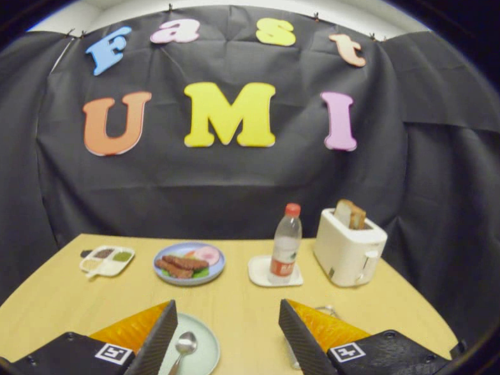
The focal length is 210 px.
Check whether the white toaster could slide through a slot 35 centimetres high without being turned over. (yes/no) yes
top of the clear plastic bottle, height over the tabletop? The top of the clear plastic bottle is 22.8 centimetres above the tabletop.
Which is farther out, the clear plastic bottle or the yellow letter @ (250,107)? Between the clear plastic bottle and the yellow letter @ (250,107), the more distant from the lens is the yellow letter.
